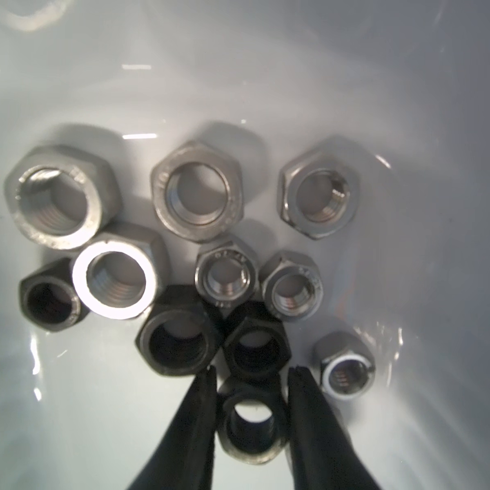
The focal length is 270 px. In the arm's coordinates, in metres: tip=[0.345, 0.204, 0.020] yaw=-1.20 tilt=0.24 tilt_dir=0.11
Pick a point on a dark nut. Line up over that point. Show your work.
Dark nut: pixel (251, 452)
Spot straight below the gripper: (242, 396)
Offset right in the picture: about 0.002 m
Offset up in the picture: about -0.004 m
Picture right, in the arm's axes = (cos(yaw), sin(yaw)) = (cos(-1.20), sin(-1.20)) = (0.362, -0.932)
Picture up, in the arm's axes = (-sin(yaw), cos(yaw)) = (0.932, 0.362)
Move = offset right * picture right + offset up * picture up = 0.002 * (0.362, -0.932) + (-0.004) * (0.932, 0.362) = (-0.003, -0.003) m
Goal = tip + move = (0.345, 0.204) + (-0.003, -0.003) = (0.342, 0.201) m
Distance to move = sqrt((-0.003)^2 + (-0.003)^2) = 0.004 m
Lined up before the move (within 0.02 m)? 0.004 < 0.02, so yes
